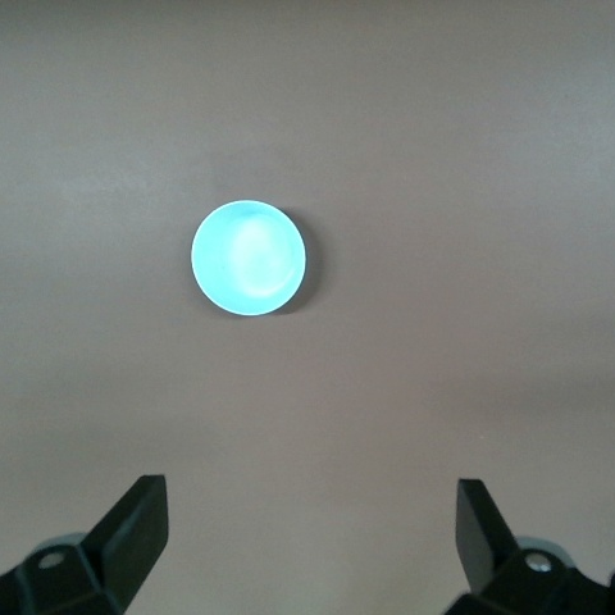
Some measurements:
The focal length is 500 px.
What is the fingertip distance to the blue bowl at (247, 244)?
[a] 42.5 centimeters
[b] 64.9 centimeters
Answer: [a]
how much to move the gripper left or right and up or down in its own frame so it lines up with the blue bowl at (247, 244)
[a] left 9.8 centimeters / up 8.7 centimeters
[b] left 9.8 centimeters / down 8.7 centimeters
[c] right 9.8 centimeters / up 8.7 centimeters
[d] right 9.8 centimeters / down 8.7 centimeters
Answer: [a]
